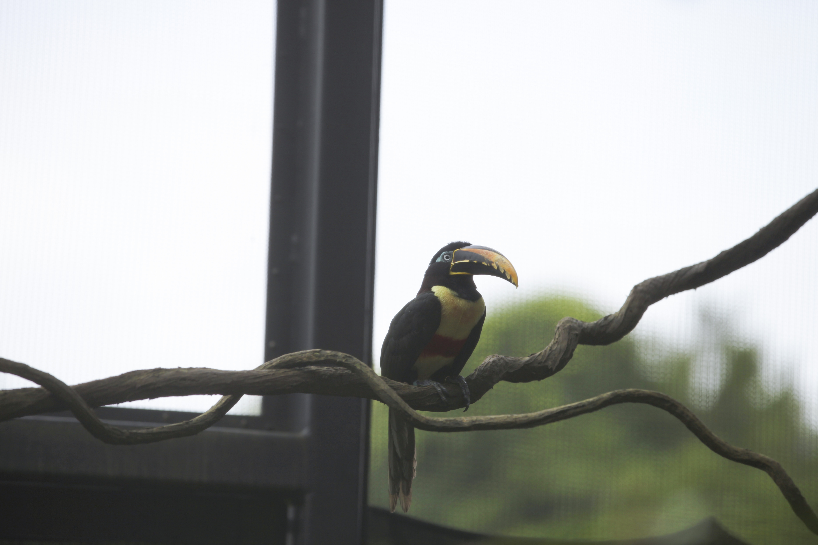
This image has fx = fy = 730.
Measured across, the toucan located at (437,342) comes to 4.4 inches.
